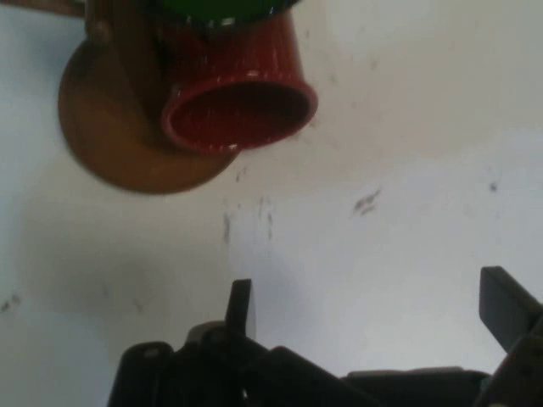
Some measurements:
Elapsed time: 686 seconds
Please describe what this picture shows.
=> A red cup and part of a green object are beside a brown wooden stand with a round base on a pale, marked surface, with black gripper parts visible along the lower edge.
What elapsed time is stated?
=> The stated elapsed time is 686 seconds.
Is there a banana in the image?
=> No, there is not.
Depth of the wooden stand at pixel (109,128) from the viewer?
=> 15.2 inches
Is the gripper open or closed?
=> It is open.
